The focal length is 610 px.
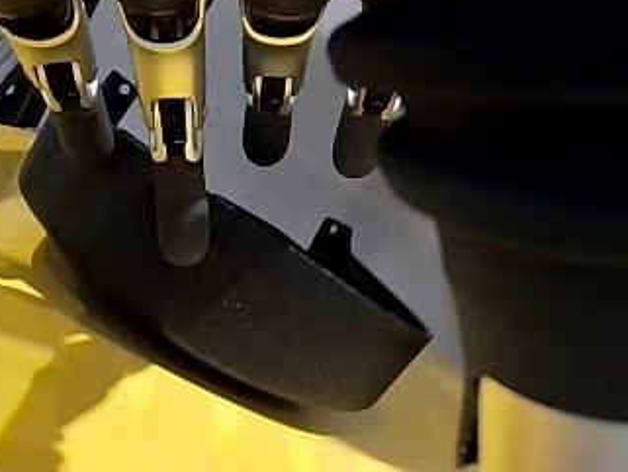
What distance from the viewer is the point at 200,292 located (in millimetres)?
178

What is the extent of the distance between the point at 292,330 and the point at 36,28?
0.106 meters

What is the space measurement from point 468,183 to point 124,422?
0.336ft

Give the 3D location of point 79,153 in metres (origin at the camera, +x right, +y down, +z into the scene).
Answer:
(-0.067, -0.024, 0.170)

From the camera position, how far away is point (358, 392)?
0.648 feet

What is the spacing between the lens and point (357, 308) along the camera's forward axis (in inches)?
7.44

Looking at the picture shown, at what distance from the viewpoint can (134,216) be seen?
176 millimetres

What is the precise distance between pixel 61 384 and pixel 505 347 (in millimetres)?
101

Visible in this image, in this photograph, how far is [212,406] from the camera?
0.163 metres

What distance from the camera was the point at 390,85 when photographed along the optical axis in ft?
0.206

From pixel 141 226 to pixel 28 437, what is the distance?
0.081 m

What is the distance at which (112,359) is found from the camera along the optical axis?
0.153m

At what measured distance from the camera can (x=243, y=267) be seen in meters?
0.179

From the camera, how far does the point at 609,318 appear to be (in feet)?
0.188

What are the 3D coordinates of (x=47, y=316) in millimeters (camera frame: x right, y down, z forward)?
(-71, 21, 154)

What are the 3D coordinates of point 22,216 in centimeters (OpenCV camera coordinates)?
(-10.2, -0.8, 20.5)
